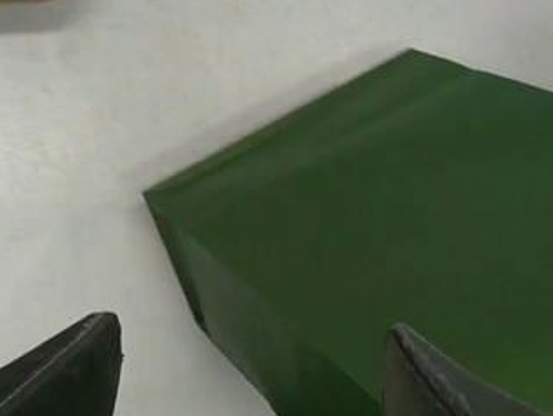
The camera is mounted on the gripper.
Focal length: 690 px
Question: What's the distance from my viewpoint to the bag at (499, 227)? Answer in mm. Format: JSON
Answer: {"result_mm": 292}

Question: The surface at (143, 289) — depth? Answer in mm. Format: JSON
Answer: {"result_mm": 440}

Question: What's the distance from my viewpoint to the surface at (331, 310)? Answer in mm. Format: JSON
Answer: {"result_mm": 278}

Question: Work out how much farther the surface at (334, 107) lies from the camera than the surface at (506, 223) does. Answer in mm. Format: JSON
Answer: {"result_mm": 145}

